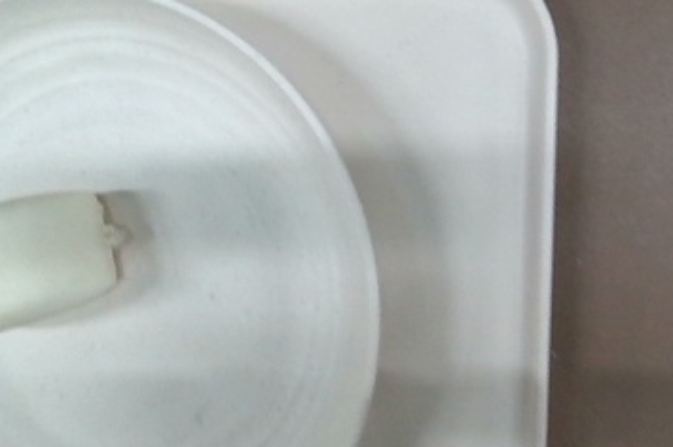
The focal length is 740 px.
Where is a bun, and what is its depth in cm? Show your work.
Location: (25, 262)
Opposite edges: (1, 202), (34, 321)
Size in pixels = sqrt((34 - 1)^2 + (321 - 202)^2) = 123 px
Physical size: about 3.7 cm
Depth = focal length * physical size / size in pixels = 740 * 3.7 / 123 = 22.3 cm
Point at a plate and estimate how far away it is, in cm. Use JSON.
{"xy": [239, 328], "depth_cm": 24.2}
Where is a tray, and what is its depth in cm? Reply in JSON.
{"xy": [469, 99], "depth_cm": 22.0}
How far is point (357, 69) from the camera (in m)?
0.226
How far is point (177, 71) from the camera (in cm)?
23.9
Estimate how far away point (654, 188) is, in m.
0.214
